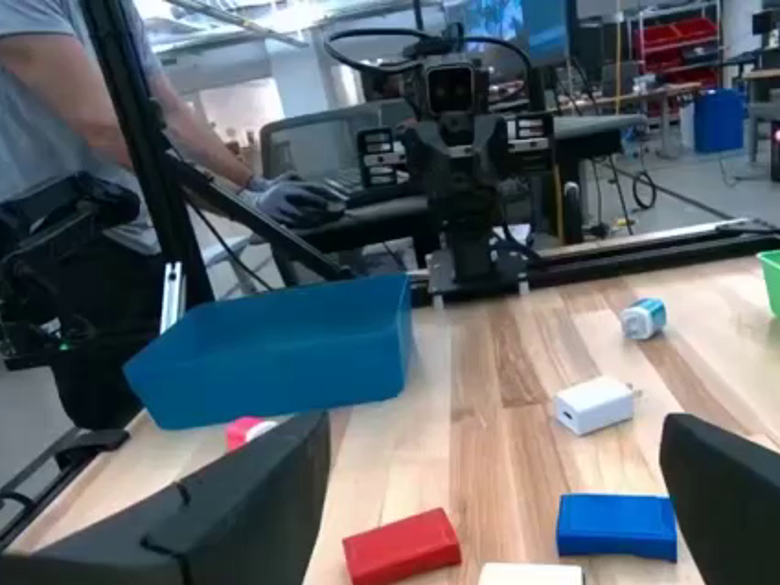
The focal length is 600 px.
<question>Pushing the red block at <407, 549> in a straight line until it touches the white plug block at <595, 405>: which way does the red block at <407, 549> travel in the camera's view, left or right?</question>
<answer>right</answer>
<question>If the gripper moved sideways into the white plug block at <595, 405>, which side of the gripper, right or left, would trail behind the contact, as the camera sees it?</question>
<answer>left</answer>
